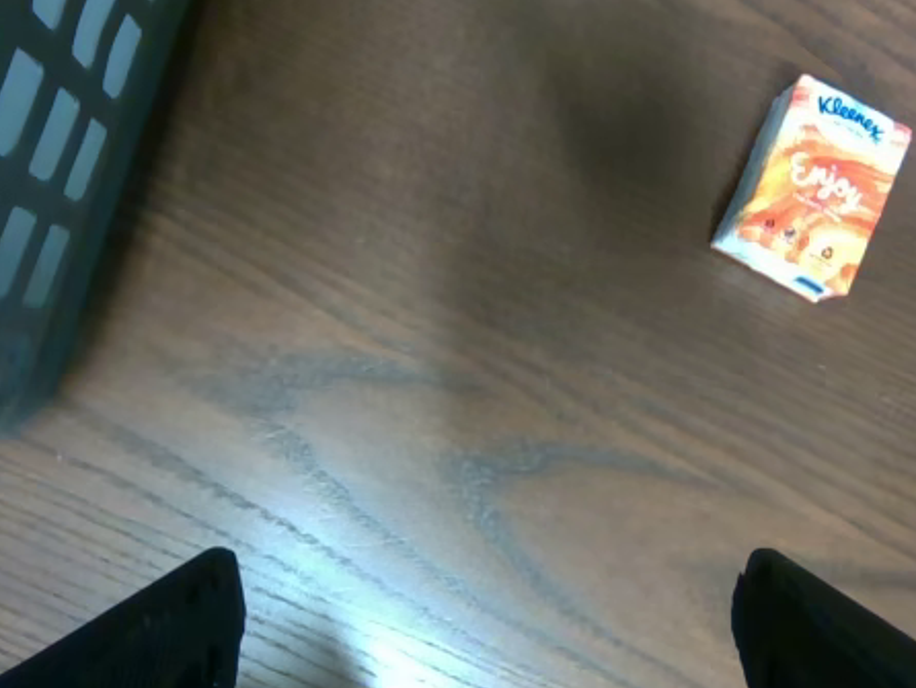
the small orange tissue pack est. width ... 5 cm
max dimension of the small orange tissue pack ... 7 cm
